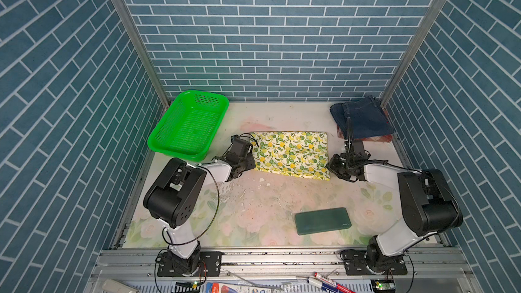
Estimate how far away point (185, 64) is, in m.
1.097
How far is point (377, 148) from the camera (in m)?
1.052
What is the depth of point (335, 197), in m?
0.908
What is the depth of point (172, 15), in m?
0.916
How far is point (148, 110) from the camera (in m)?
1.107
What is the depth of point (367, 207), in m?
0.885
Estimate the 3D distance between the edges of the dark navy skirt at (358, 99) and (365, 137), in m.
0.205
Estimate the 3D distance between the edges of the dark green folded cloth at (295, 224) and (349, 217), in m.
0.203
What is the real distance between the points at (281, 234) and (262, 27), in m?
0.816
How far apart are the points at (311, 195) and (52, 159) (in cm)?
82.7
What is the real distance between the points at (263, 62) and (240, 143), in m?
0.477
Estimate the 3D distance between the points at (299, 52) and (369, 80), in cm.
41.7
